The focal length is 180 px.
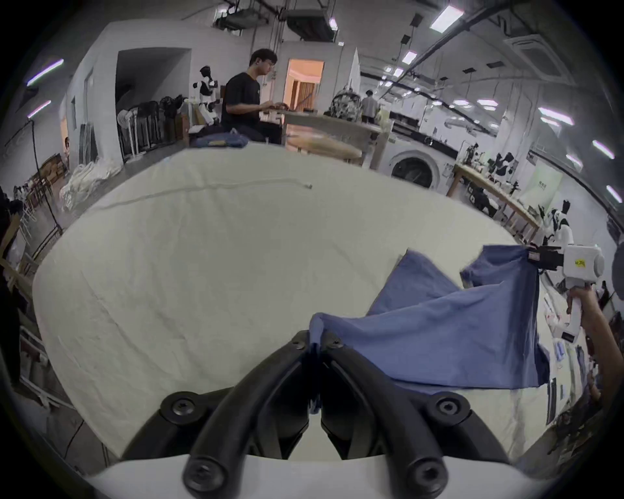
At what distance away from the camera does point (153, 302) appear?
0.686ft

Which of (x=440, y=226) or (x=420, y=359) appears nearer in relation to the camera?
(x=420, y=359)

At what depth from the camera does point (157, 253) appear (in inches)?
10.55

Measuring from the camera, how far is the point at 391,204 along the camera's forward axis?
22.63 inches

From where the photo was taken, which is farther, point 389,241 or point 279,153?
point 279,153

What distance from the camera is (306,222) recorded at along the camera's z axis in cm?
40.9

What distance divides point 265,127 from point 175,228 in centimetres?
163.4

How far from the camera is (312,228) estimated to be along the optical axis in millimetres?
398

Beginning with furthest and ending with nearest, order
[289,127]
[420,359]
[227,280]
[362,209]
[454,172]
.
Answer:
[289,127] → [454,172] → [362,209] → [227,280] → [420,359]

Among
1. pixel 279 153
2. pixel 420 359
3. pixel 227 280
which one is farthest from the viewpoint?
pixel 279 153

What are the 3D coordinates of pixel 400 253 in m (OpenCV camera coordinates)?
(0.204, 0.008, 0.398)

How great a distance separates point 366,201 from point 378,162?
98.1cm

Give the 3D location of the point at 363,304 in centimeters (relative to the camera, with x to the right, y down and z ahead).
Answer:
(8.5, 9.0, 28.9)

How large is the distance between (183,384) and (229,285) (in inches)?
6.37

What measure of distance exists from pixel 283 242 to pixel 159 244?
0.25 meters

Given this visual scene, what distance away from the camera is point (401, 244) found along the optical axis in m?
0.42

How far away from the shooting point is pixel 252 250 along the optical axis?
324mm

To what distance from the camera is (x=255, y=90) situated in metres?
1.15

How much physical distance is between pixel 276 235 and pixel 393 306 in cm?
25.6

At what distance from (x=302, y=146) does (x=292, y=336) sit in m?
1.63

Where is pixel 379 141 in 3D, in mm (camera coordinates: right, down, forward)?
(529, -858, 1246)

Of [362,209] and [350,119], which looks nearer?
[362,209]

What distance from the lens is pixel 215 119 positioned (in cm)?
256.9
